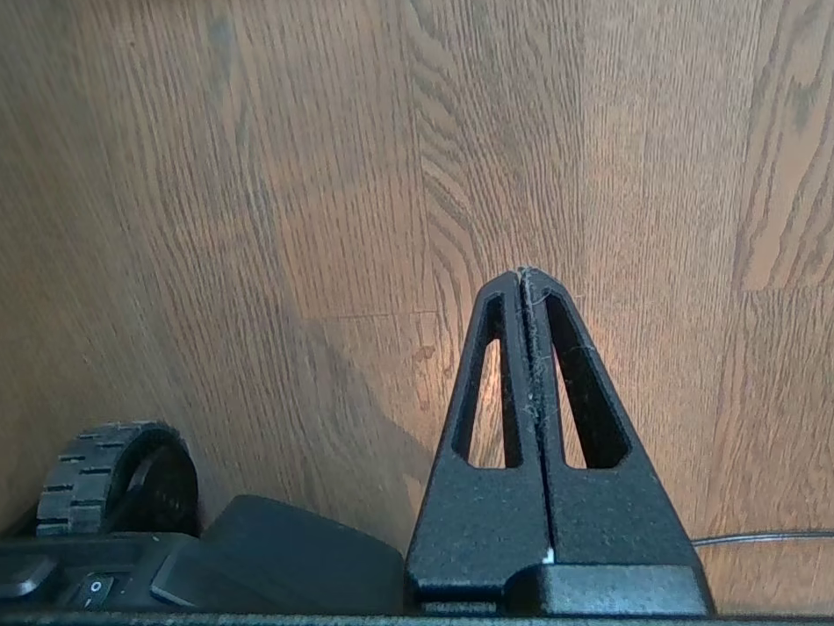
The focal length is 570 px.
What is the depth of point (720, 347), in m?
0.485
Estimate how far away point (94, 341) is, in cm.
50.3
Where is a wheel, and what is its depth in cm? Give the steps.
Location: (119, 486)
Opposite edges: (48, 479), (196, 477)
Size in pixels = √((196 − 48)² + (479 − 477)²) = 148 px
True size ≈ 12.0 cm
Distance from the camera = focal length × true size / size in pixels = 570 × 12.0 / 148 = 46.2 cm
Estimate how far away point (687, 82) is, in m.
0.406
